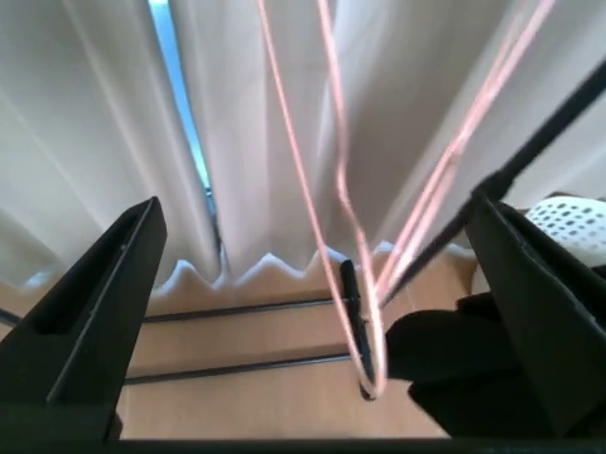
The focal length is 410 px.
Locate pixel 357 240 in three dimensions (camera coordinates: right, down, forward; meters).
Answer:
(0.150, 0.037, 1.153)

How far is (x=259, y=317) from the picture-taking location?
4.023 ft

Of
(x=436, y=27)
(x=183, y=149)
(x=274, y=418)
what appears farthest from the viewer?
(x=274, y=418)

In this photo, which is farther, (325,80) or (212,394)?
(212,394)

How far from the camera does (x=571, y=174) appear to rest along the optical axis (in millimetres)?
960

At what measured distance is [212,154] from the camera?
70.0cm

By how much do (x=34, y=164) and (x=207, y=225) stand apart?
0.361 metres

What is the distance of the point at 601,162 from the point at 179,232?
3.282 feet

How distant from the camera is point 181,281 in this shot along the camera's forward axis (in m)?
1.261

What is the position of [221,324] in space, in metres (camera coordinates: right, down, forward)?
(-0.241, 0.288, 1.207)

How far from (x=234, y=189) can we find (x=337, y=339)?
23.67 inches

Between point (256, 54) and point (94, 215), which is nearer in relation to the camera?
point (256, 54)

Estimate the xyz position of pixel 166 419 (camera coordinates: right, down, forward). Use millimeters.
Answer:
(-362, 508, 1069)

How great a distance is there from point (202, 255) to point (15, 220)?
42.2cm

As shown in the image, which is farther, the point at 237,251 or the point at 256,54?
the point at 237,251

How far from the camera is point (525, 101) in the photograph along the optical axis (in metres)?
0.707

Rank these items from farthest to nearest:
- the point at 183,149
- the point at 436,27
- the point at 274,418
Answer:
the point at 274,418, the point at 183,149, the point at 436,27

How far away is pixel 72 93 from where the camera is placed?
57.9 cm

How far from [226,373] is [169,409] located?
17.1 cm

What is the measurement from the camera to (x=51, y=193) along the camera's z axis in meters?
0.793

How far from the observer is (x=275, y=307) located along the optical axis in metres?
1.239

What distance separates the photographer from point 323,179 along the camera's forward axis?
0.851m

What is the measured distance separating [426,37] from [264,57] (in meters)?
0.232
